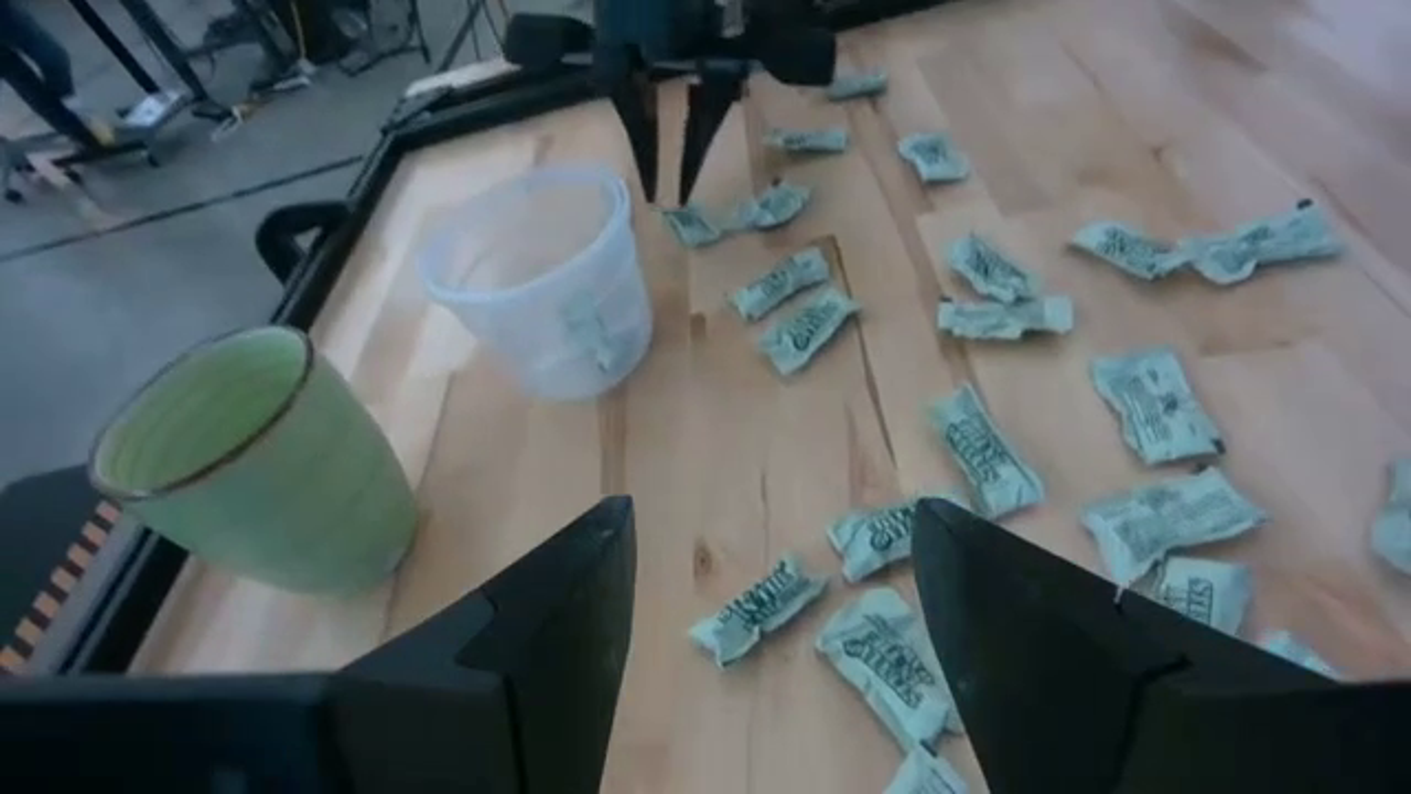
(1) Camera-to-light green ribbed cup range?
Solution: The camera is 24.4 cm from the light green ribbed cup.
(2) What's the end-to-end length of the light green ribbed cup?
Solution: 12.2 cm.
